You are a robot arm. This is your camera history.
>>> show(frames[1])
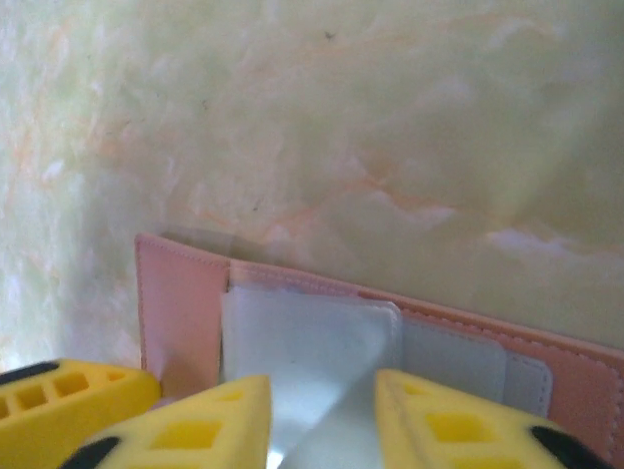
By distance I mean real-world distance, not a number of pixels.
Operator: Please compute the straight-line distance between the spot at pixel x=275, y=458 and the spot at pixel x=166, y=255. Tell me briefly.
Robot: My estimate is 8.3 cm.
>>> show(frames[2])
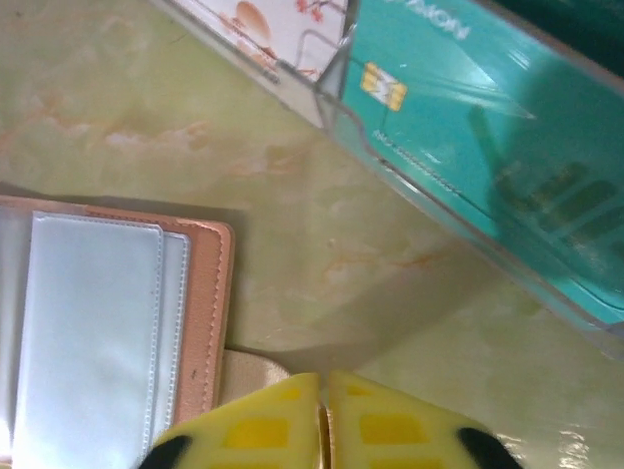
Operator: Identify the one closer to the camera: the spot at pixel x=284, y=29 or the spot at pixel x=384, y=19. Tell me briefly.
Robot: It's the spot at pixel x=384, y=19.
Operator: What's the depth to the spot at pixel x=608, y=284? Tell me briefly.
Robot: The spot at pixel x=608, y=284 sits about 8.3 cm away.
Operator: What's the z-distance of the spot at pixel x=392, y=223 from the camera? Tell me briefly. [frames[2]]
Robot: Roughly 11.5 cm from the viewpoint.
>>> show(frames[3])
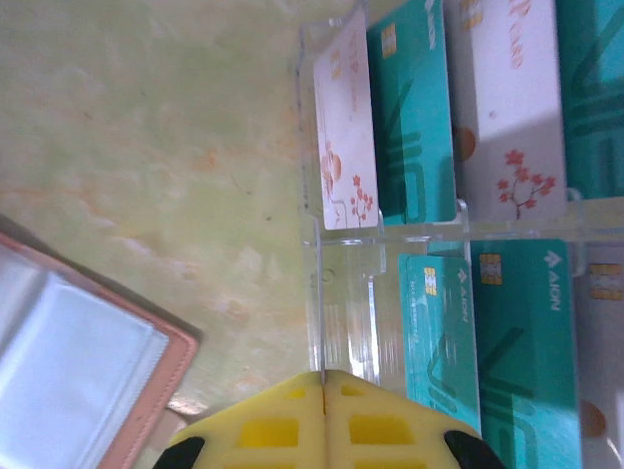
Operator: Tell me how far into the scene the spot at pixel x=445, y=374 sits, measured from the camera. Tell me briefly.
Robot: Somewhere near 15.0 cm.
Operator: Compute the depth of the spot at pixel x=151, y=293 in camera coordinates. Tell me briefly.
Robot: About 20.3 cm from the camera.
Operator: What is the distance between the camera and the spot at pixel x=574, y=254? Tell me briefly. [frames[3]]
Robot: Approximately 12.0 cm.
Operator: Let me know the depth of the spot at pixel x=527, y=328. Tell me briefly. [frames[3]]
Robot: The depth is 12.7 cm.
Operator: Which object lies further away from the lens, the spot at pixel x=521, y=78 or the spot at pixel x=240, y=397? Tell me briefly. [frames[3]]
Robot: the spot at pixel x=240, y=397
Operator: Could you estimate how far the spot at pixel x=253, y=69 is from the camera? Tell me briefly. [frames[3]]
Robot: About 20.5 cm.
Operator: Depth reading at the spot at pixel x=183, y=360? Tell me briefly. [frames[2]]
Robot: It's roughly 13.4 cm from the lens.
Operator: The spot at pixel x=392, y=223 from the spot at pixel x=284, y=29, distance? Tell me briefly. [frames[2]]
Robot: Around 6.0 cm, point to point.
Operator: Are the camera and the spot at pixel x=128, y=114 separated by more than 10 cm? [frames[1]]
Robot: Yep.
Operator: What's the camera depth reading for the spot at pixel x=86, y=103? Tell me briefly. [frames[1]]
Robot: Estimated at 18.7 cm.
